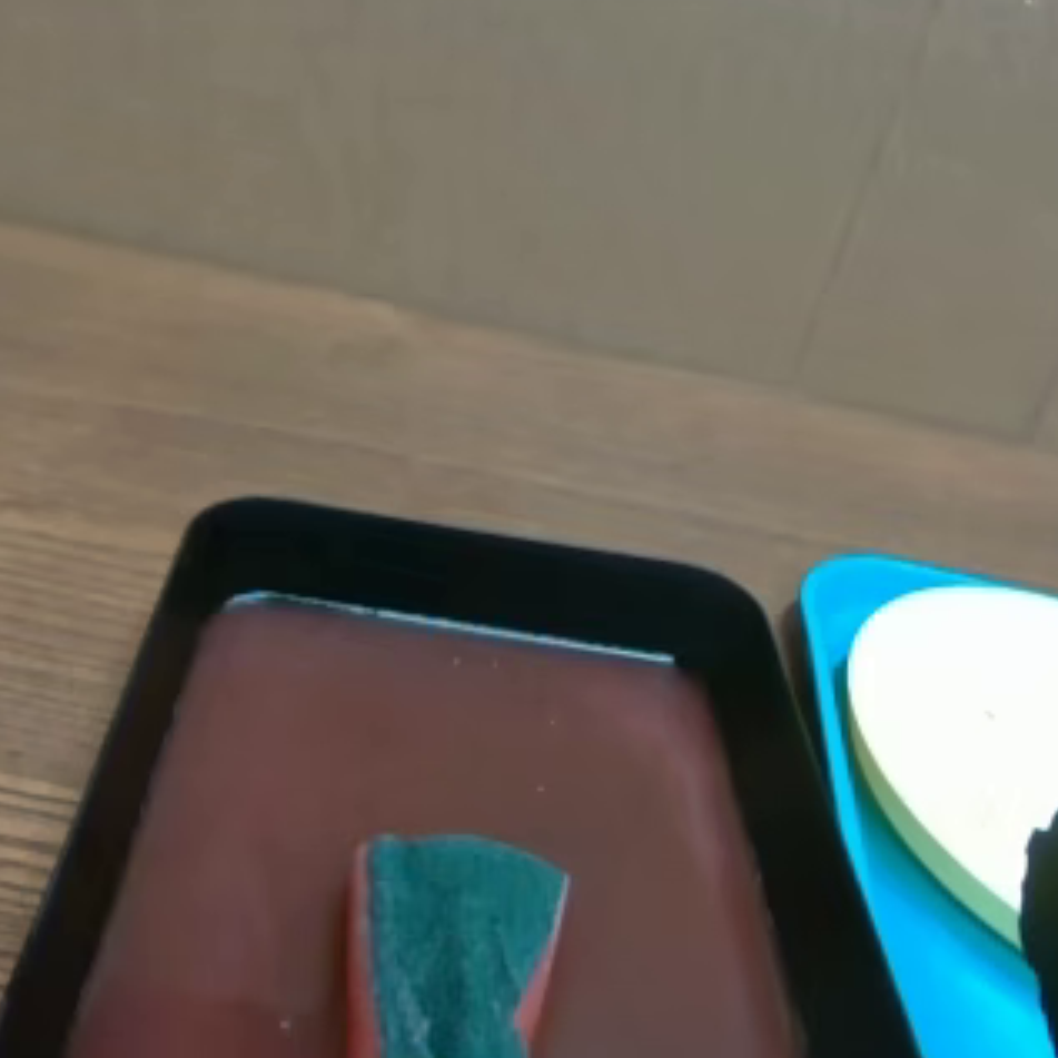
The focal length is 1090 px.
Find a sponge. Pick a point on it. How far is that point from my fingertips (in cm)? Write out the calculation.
Where the fingertips would meet: at (497, 854), depth ~ 9.5 cm
Sponge: at (458, 899), depth ~ 25.4 cm
Ahead = object depth - fingertip depth = 25.4 - 9.5 = 15.9 cm
Right of the fingertips ~ -1.1 cm
Down from the fingertips ~ 6.7 cm
Distance = sqrt(ahead**2 + right**2 + down**2) = sqrt(15.9**2 + (-1.1)**2 + 6.7**2) = 17.3 cm
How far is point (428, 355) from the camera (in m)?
0.559
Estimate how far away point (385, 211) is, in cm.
57.1
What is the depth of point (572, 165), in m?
0.557
